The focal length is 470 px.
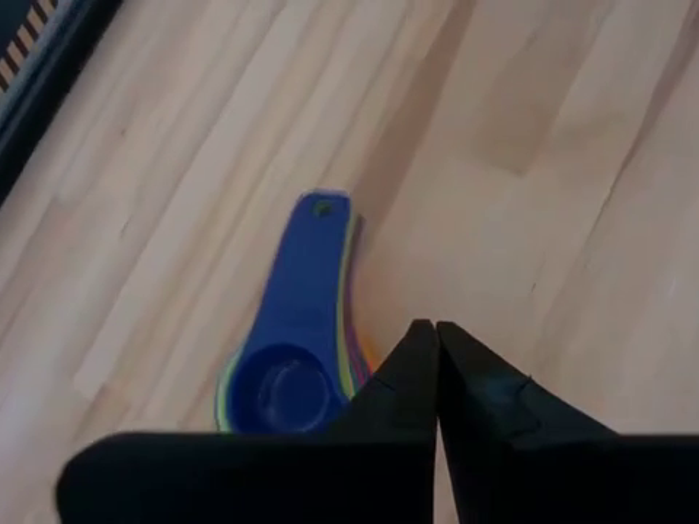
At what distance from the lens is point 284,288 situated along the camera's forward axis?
0.23 metres

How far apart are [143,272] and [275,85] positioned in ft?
0.52

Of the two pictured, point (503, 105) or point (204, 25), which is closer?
point (503, 105)

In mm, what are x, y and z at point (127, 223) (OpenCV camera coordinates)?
(-155, -27, 348)

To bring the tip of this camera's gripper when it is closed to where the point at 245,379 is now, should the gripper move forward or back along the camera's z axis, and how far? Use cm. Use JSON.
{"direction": "forward", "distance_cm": 11.8}

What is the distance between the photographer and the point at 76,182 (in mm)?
369

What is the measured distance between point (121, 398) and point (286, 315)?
168 mm

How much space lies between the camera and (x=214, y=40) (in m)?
0.36

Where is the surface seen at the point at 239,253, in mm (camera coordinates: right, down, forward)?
(-71, -5, 317)

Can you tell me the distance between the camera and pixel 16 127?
0.37 metres

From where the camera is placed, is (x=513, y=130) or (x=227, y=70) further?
(x=227, y=70)

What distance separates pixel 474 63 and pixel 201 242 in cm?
21.4

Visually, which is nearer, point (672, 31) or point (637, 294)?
point (637, 294)

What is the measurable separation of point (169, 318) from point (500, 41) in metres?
0.28

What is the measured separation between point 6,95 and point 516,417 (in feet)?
1.45

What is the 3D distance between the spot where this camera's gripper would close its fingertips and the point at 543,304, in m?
0.17

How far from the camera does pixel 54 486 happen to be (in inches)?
12.78

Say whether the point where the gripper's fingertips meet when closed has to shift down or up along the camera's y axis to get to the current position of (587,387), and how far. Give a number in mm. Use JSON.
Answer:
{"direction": "down", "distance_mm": 48}

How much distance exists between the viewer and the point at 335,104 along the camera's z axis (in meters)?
0.32

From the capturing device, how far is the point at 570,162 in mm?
266

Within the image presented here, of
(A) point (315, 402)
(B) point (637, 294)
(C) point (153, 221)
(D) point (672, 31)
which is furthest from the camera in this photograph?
(C) point (153, 221)

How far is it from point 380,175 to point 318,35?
0.382ft

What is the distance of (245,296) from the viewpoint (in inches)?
12.20

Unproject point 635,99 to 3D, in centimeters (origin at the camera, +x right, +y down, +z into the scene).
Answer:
(16.9, -9.6, 26.2)

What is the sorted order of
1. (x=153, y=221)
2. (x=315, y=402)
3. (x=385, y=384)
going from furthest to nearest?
1. (x=153, y=221)
2. (x=315, y=402)
3. (x=385, y=384)

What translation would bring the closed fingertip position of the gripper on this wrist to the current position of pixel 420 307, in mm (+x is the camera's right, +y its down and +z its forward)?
(20, 7, 168)

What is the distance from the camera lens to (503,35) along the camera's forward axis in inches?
11.56
